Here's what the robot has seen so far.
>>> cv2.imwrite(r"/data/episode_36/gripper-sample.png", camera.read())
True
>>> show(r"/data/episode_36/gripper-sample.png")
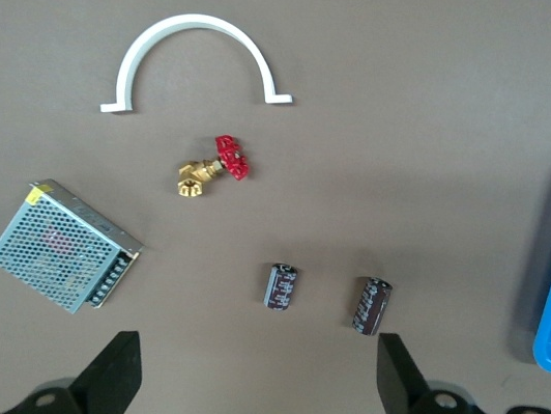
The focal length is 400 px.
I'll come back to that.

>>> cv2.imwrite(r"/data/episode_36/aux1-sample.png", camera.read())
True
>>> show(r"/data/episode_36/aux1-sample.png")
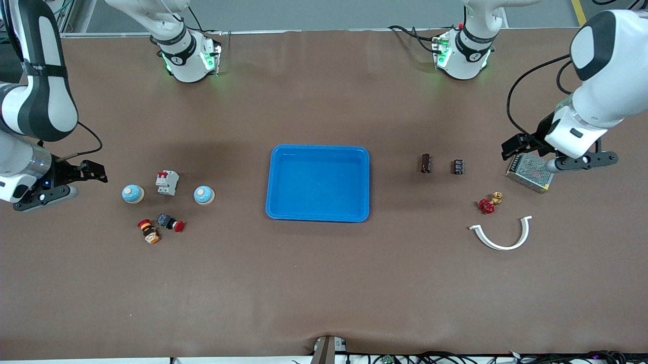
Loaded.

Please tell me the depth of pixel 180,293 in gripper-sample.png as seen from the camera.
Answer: 483 mm
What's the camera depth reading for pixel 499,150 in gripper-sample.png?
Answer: 450 mm
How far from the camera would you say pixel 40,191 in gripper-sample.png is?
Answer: 423 mm
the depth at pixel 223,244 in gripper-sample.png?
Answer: 471 mm
